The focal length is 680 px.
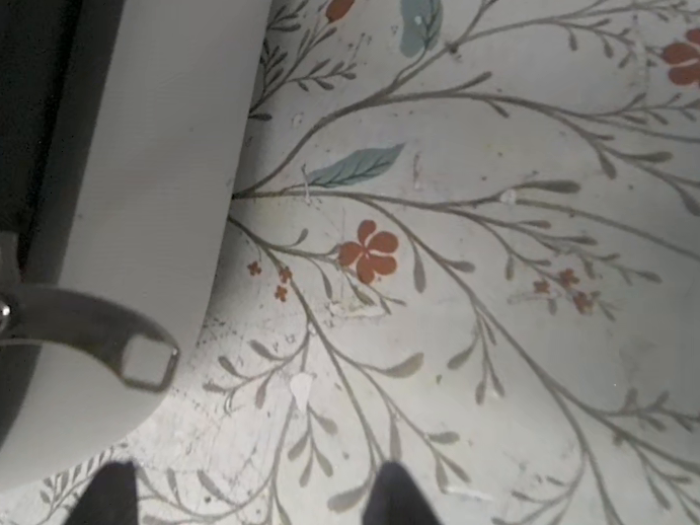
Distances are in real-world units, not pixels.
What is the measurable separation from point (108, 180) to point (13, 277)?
0.035m

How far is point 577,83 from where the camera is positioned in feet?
0.575

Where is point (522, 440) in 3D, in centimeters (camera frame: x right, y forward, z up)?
(3.8, 17.7, -3.6)

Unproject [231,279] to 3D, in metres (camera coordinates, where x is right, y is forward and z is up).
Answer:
(-0.036, 0.204, -0.004)

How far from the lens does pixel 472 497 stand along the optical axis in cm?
18.0

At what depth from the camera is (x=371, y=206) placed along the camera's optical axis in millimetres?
191

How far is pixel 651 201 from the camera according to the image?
17.0 cm

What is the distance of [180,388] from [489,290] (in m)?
0.093

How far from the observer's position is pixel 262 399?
0.199 meters

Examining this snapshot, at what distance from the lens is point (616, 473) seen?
0.171 metres

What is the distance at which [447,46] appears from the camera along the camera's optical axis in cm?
18.6

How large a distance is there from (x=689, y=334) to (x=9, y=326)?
0.141 metres

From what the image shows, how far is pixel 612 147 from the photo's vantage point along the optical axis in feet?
0.566

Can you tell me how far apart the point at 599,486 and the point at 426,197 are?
0.071 meters

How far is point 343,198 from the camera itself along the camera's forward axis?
0.194m

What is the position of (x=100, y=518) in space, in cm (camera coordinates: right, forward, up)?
(-3.0, 8.3, -2.7)
